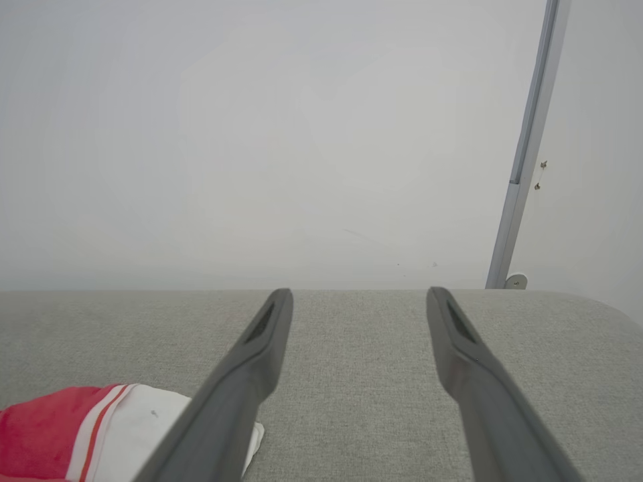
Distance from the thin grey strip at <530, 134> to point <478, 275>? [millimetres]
253
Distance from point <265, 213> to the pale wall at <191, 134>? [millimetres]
153
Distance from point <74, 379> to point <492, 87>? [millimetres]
576
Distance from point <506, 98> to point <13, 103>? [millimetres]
676
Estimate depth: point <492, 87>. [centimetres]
43.2
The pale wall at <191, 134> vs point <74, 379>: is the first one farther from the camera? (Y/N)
Y.
